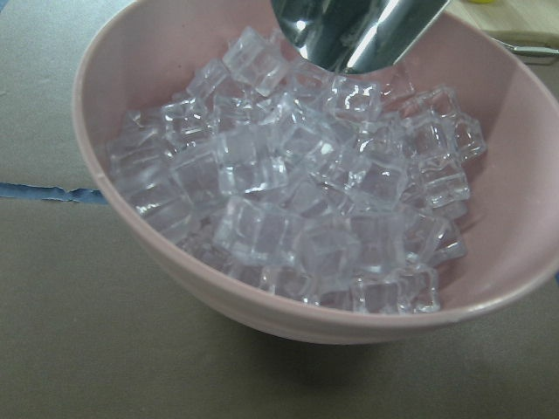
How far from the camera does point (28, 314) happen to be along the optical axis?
18.9 centimetres

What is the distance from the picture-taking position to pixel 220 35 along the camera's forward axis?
218mm

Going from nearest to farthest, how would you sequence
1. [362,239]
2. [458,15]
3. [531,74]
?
1. [362,239]
2. [531,74]
3. [458,15]

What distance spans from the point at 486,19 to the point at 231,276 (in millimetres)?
392

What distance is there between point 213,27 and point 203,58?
1.6 centimetres

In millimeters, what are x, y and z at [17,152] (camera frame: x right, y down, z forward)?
(-156, -36, 242)

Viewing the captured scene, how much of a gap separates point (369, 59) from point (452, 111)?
2.50 inches

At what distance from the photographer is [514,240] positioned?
0.167 metres

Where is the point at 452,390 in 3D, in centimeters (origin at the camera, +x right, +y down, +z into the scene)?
(8.4, 8.7, 19.6)

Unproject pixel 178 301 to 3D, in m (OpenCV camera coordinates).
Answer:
(-0.051, 0.045, 0.203)

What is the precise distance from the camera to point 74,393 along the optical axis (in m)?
0.173

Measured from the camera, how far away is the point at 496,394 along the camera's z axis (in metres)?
0.198

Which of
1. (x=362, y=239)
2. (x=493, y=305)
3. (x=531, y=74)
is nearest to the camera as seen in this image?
(x=493, y=305)

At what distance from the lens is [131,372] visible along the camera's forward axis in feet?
0.593

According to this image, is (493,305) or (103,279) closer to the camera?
(493,305)

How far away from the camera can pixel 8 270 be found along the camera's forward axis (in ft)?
0.655

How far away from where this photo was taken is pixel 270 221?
0.505 feet

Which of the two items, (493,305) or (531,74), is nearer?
(493,305)

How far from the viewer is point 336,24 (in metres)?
0.175

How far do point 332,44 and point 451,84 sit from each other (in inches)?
3.22

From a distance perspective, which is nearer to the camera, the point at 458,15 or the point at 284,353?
the point at 284,353

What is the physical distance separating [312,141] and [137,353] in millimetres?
126

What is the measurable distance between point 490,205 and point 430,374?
87 millimetres
